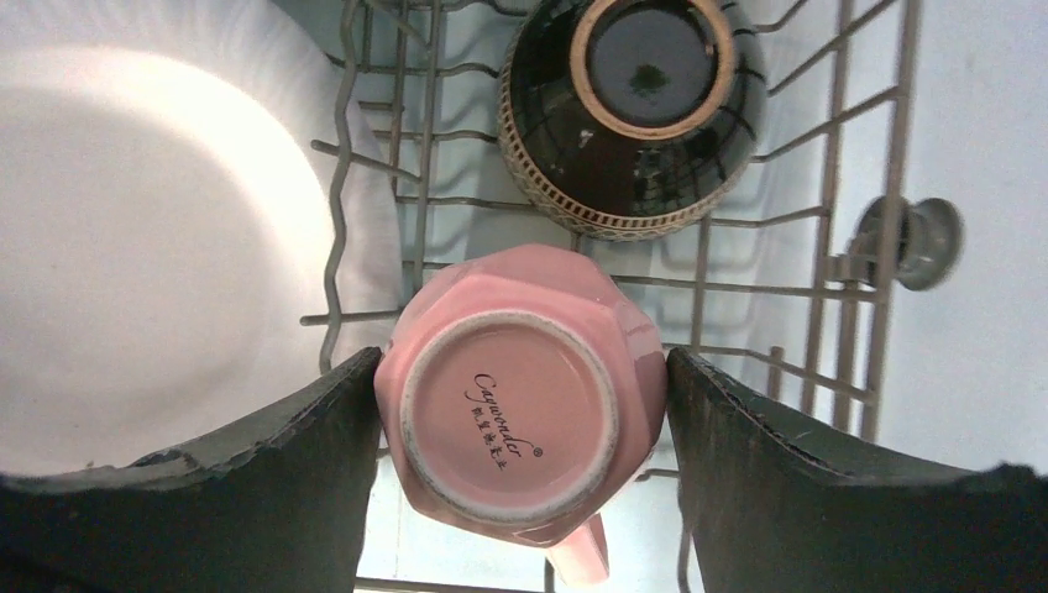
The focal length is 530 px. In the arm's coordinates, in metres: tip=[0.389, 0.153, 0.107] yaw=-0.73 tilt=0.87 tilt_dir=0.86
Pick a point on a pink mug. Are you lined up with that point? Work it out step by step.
Pink mug: at (513, 409)
Spot straight below the gripper: (525, 361)
Gap right in the image ≈ -0.001 m
Gap up in the image ≈ -0.005 m
Image right, in the arm's axes = (cos(yaw), sin(yaw)) = (cos(-0.73), sin(-0.73)) = (0.745, -0.667)
Image up, in the arm's axes = (-sin(yaw), cos(yaw)) = (0.667, 0.745)
Move = gap right × image right + gap up × image up = -0.001 × (0.745, -0.667) + (-0.005) × (0.667, 0.745) = (-0.004, -0.003) m
Target = tip + move = (0.389, 0.153) + (-0.004, -0.003) = (0.385, 0.150) m
Length of the move = √((-0.004)² + (-0.003)²) = 0.005 m
Lined up (within 0.02 m)? 0.005 < 0.02, so yes
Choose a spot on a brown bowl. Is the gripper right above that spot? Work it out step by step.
Brown bowl: at (630, 148)
Spot straight below the gripper: (525, 361)
Gap right in the image ≈ 0.035 m
Gap up in the image ≈ 0.067 m
Image right, in the arm's axes = (cos(yaw), sin(yaw)) = (cos(-0.73), sin(-0.73)) = (0.745, -0.667)
Image up, in the arm's axes = (-sin(yaw), cos(yaw)) = (0.667, 0.745)
Move = gap right × image right + gap up × image up = 0.035 × (0.745, -0.667) + 0.067 × (0.667, 0.745) = (0.071, 0.027) m
Target = tip + move = (0.389, 0.153) + (0.071, 0.027) = (0.460, 0.180) m
Length of the move = √(0.071² + 0.027²) = 0.076 m
Lined up (within 0.02 m)? 0.076 ≥ 0.02, so no
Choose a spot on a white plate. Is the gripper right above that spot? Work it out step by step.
White plate: at (148, 247)
Spot straight below the gripper: (525, 361)
Gap right in the image ≈ -0.113 m
Gap up in the image ≈ 0.035 m
Image right, in the arm's axes = (cos(yaw), sin(yaw)) = (cos(-0.73), sin(-0.73)) = (0.745, -0.667)
Image up, in the arm's axes = (-sin(yaw), cos(yaw)) = (0.667, 0.745)
Move = gap right × image right + gap up × image up = -0.113 × (0.745, -0.667) + 0.035 × (0.667, 0.745) = (-0.061, 0.101) m
Target = tip + move = (0.389, 0.153) + (-0.061, 0.101) = (0.328, 0.254) m
Length of the move = √((-0.061)² + 0.101²) = 0.118 m
Lined up (within 0.02 m)? 0.118 ≥ 0.02, so no
